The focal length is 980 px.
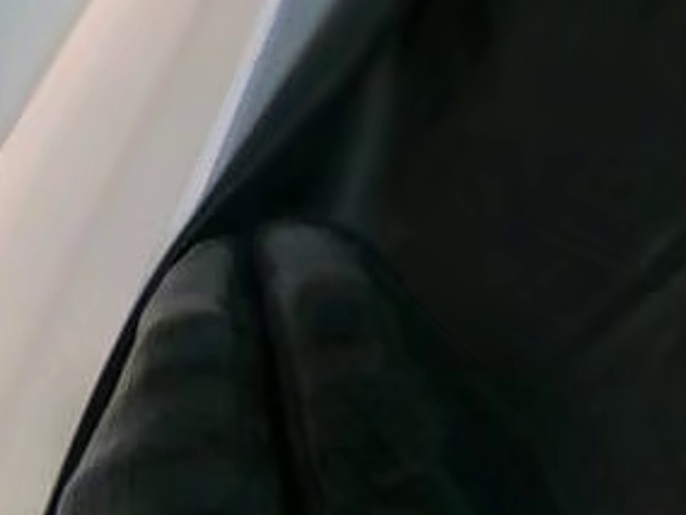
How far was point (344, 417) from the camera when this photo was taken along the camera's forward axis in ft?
0.216

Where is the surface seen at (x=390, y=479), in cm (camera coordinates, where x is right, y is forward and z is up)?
(0.3, 6.3, -1.3)

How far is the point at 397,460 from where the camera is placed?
2.50 inches

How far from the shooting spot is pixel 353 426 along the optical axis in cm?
6.6

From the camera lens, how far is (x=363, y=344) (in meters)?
0.070

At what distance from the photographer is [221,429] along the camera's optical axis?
0.212 ft

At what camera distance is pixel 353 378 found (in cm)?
6.8

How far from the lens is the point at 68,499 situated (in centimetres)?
5.8

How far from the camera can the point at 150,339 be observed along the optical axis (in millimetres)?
69

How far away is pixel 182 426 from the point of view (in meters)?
0.064

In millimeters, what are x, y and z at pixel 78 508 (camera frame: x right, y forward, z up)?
(-15, 56, -15)
